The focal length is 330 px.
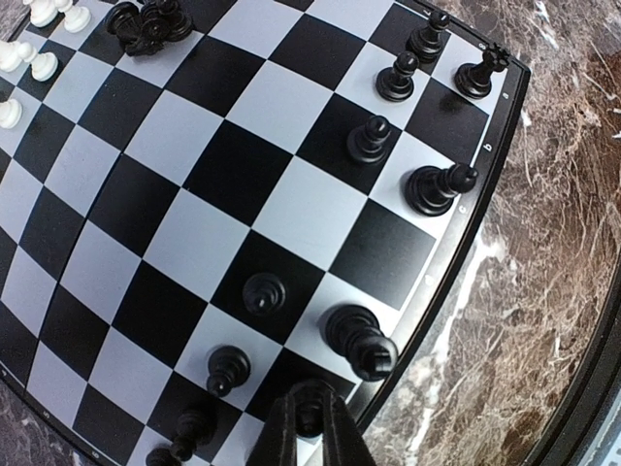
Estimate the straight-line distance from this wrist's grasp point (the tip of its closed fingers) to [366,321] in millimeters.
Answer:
35

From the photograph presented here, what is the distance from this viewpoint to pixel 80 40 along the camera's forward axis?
12.5 centimetres

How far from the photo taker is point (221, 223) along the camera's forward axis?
120 millimetres

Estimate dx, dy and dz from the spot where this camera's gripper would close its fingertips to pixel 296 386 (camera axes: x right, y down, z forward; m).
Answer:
(-0.004, -0.004, 0.010)

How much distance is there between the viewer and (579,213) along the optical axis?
0.140m

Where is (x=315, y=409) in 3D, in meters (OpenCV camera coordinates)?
(0.004, 0.047, 0.082)

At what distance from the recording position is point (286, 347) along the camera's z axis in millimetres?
117

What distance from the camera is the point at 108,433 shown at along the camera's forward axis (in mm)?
113

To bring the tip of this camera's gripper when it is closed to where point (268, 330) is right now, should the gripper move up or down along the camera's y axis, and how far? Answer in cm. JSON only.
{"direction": "up", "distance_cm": 1.9}

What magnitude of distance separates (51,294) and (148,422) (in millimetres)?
69

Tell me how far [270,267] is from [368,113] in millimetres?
71

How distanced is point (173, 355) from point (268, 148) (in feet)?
0.286

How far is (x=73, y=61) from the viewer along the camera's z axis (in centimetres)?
12.4

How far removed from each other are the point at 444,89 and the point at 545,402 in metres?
0.170

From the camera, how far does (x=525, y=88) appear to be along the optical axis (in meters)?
0.128

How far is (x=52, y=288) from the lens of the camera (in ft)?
0.382

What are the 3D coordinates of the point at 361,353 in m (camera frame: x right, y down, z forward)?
(0.015, 0.030, 0.079)

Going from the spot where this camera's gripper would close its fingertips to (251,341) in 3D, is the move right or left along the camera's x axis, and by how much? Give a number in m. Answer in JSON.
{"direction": "left", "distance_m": 0.021}

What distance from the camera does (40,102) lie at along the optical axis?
0.122m

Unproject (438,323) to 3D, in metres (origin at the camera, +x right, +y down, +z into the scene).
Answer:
(0.060, 0.039, 0.135)

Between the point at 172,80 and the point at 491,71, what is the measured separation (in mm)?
132

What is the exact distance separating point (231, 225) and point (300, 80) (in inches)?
2.52
